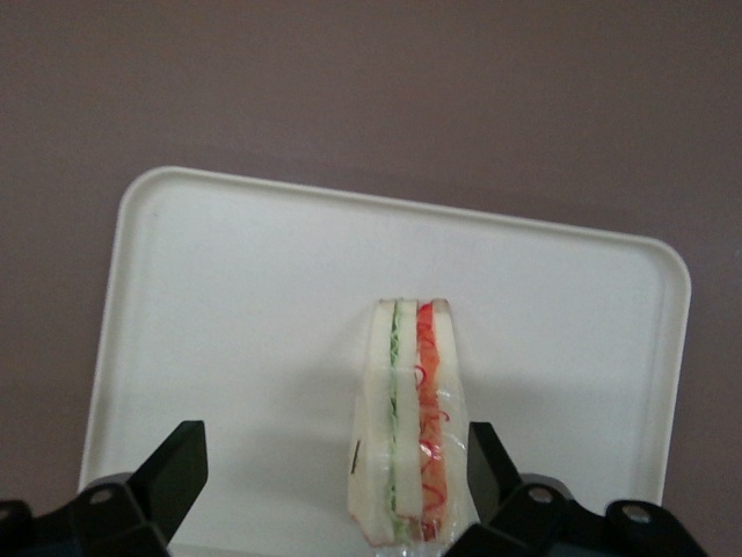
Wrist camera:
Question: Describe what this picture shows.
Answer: A wrapped sandwich with green and red fillings sits on a white tray on a brownish surface, with black gripper fingers at the bottom edge.

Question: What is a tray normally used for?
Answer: Carrying or holding items

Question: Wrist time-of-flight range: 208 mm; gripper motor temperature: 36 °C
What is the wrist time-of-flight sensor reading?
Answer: 208 mm

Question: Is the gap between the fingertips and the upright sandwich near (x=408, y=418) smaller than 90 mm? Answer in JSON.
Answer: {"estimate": true}

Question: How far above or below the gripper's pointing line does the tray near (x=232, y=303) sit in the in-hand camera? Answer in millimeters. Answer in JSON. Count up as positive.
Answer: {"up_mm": 17}

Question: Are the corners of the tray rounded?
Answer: Yes, the tray's visible corners are rounded.

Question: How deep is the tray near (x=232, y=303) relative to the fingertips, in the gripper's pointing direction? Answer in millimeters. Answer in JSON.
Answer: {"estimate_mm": 139}

